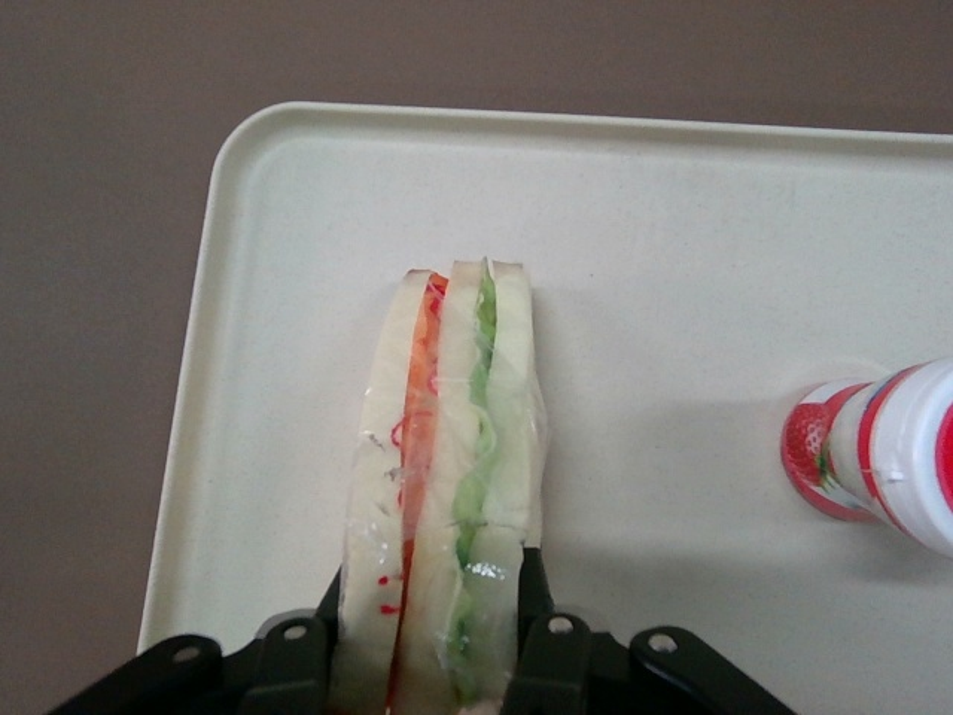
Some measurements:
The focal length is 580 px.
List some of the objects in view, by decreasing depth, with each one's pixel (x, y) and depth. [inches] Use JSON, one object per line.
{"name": "white tray", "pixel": [691, 280], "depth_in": 8.8}
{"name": "white red bottle", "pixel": [852, 449], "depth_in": 6.3}

